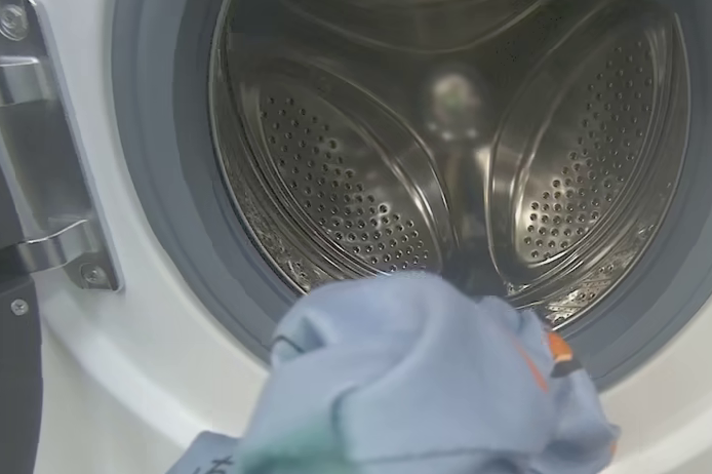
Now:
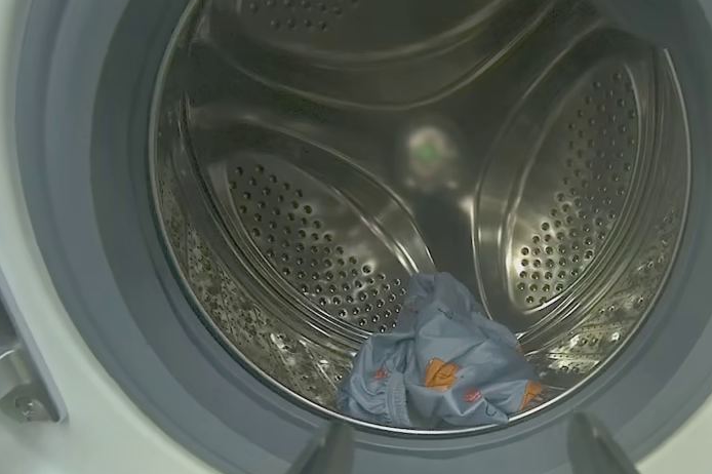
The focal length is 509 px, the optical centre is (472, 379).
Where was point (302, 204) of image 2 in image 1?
[327, 139]
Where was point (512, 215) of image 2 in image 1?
[525, 171]
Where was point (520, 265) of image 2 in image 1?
[529, 219]
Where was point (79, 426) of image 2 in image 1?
[133, 297]
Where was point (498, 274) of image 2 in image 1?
[506, 226]
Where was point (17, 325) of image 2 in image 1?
[93, 198]
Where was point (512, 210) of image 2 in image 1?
[526, 166]
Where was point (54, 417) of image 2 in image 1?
[114, 286]
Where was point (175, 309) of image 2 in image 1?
[220, 207]
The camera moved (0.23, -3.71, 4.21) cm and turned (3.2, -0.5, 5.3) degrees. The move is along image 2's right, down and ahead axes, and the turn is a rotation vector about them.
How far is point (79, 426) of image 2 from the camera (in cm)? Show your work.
Match in image 1: (133, 297)
Lens distortion: small
Corrected for the turn = (133, 297) rotated by (-3.2, 0.5, -5.3) degrees = (137, 357)
Disparity in y = 357 - 426 = -69 px
Pixels from centre = 357 - 379 = -22 px
Depth = (focal length · move down - pixels from centre · move ahead) / disparity = (509 · (-3.71) - (-22) · 4.21) / (-69) = (-1888.39 - (-92.62)) / (-69) = -1795.77 / (-69) = 26.0 cm
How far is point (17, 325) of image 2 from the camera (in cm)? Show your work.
Match in image 1: (93, 198)
Lens distortion: too large to triangulate
Estimated depth ≈ 22.3 cm
